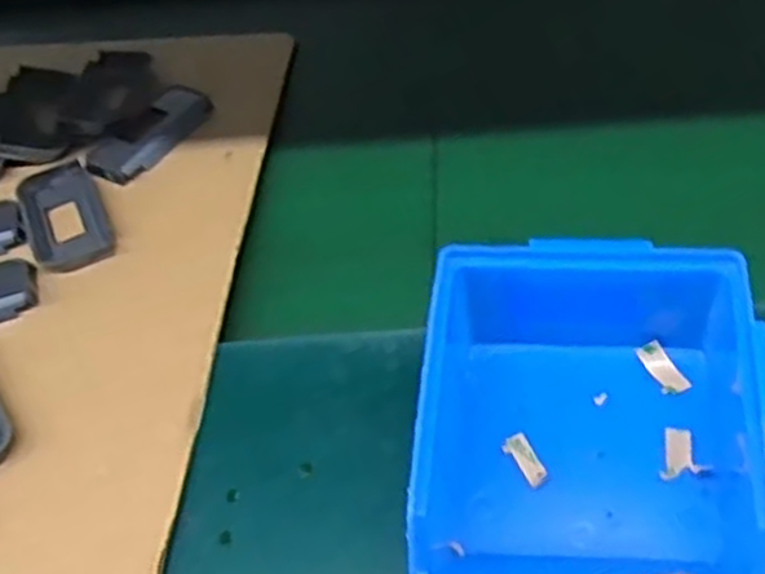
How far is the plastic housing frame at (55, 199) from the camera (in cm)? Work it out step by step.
Opposite edges: (46, 170), (83, 267)
Real size: about 5.4 cm
Apparent size = sqrt((83 - 46)^2 + (267 - 170)^2) = 104 px
Focal length: about 890 px
Distance from the camera = focal length * real size / apparent size = 890 * 5.4 / 104 = 46.2 cm
